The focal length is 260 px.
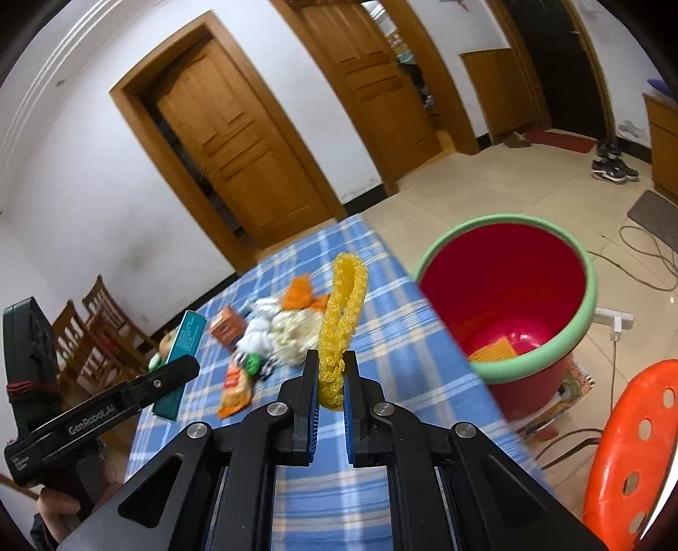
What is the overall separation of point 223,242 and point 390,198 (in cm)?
132.3

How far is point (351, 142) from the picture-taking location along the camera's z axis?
1639 mm

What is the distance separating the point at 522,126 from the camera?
162.4 cm

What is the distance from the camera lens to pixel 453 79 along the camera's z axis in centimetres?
141.6

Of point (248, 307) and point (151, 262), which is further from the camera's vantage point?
point (151, 262)

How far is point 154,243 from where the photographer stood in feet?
5.645

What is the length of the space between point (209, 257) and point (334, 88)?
5.124 ft

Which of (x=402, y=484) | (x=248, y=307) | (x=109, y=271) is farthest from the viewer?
(x=109, y=271)

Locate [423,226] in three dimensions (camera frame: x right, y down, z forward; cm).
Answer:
(51.7, -36.3, 140.0)

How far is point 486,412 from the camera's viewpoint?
0.150 meters

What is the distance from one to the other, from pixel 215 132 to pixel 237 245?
3.222 ft

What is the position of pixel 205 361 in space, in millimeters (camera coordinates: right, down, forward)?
(-217, 121, 397)

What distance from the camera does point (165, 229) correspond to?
1683mm

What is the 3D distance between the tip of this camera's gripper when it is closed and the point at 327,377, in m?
0.026

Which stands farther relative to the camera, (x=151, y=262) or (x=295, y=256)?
(x=151, y=262)

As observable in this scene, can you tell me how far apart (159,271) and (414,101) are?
269.4cm

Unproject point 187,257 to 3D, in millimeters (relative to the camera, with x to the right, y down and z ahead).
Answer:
(-1166, -260, 1853)

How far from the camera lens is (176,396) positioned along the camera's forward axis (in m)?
0.148

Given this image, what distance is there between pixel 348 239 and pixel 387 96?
2070 millimetres

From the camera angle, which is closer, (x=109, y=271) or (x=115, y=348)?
(x=115, y=348)

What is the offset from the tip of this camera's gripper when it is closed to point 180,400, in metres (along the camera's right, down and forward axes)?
(-0.108, 0.041, 0.020)

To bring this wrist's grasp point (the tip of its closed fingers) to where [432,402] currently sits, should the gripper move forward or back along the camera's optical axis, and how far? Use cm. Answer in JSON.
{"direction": "forward", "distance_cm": 5.1}

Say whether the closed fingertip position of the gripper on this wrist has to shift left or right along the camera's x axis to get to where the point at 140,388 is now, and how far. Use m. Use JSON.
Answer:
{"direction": "left", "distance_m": 0.112}

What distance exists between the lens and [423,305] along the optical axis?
259 mm

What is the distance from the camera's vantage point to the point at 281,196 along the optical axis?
2.037 meters

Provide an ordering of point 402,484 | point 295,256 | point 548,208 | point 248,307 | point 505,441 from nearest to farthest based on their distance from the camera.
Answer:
point 402,484, point 505,441, point 248,307, point 295,256, point 548,208

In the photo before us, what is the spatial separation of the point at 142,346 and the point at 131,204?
131.2cm
